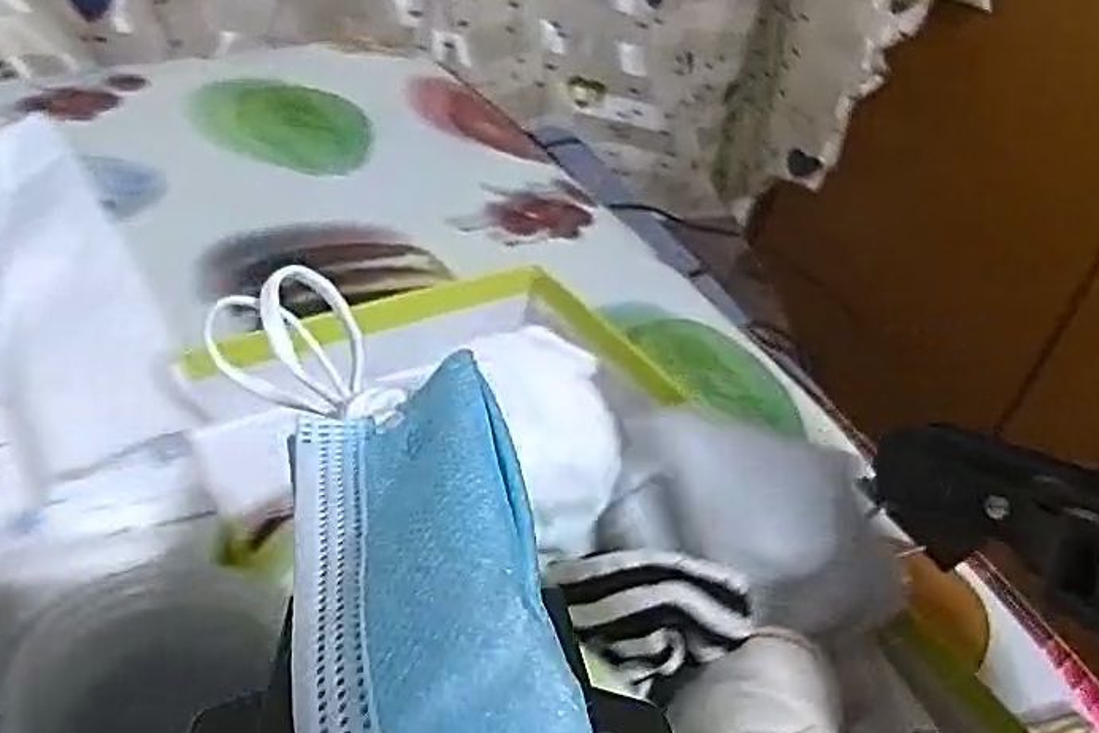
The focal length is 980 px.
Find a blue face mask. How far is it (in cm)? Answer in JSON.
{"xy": [441, 711], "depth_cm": 8.1}
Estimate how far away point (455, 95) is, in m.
0.520
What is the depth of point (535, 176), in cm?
46.9
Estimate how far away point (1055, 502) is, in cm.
16.0
